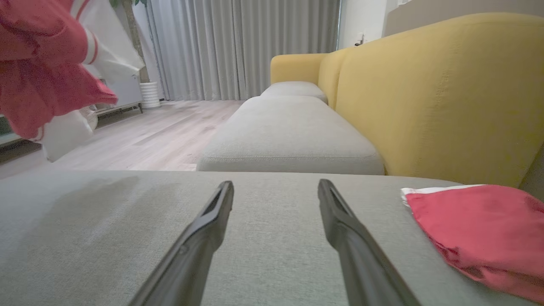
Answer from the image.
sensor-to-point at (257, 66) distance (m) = 3.37
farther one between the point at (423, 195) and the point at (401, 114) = point at (401, 114)
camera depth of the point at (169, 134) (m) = 1.92
